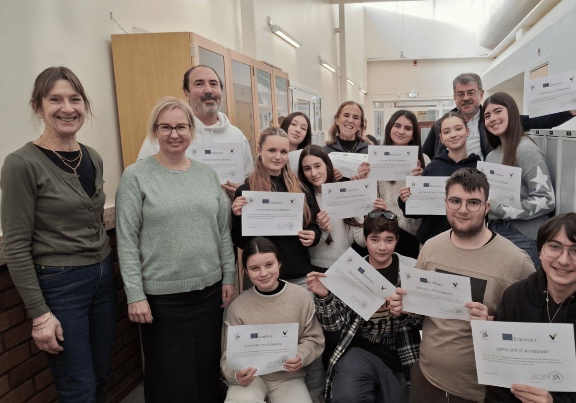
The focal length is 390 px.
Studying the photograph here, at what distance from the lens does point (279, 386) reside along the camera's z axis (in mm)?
2092

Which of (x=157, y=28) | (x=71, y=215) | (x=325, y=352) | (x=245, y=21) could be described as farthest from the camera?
(x=245, y=21)

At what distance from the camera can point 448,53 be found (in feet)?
47.3

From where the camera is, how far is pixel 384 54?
14.9 meters

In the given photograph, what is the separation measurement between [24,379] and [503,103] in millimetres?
2965

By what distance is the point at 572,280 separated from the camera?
1378 millimetres

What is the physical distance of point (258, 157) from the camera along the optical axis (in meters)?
2.42

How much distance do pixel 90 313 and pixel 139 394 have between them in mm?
1270

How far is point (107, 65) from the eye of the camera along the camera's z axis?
262cm

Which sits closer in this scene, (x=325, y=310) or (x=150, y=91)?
(x=325, y=310)

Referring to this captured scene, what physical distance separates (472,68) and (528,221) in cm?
1429

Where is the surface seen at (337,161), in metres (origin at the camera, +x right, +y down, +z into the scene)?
(0.36, -0.29, 2.86)

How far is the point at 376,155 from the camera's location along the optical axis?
2619 mm

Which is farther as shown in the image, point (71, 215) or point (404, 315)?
point (404, 315)

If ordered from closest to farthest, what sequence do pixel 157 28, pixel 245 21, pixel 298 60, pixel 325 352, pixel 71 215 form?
pixel 71 215 < pixel 325 352 < pixel 157 28 < pixel 245 21 < pixel 298 60

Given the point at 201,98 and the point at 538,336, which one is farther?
the point at 201,98

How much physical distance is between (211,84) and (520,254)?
198cm

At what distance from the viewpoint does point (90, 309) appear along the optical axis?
1789mm

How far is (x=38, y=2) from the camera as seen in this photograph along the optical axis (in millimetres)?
2088

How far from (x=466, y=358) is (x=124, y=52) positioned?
8.77 ft

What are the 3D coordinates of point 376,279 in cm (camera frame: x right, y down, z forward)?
(43, 39, 192)

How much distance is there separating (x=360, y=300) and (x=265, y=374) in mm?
667

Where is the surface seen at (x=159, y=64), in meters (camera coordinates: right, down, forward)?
(-0.87, -0.93, 2.65)
